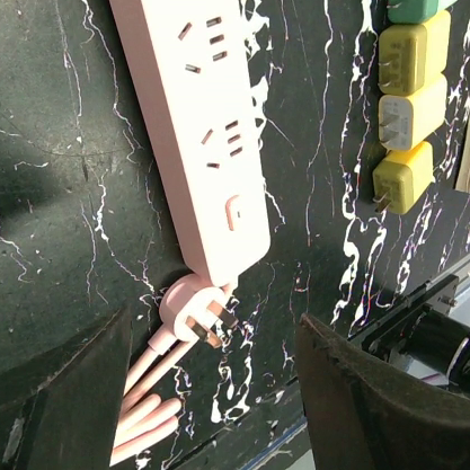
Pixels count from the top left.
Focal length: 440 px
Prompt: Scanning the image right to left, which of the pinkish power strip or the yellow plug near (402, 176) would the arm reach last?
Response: the pinkish power strip

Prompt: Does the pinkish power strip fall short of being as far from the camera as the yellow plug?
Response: yes

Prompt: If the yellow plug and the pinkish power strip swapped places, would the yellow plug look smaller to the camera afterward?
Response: no

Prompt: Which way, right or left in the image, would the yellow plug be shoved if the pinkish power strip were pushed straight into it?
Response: right

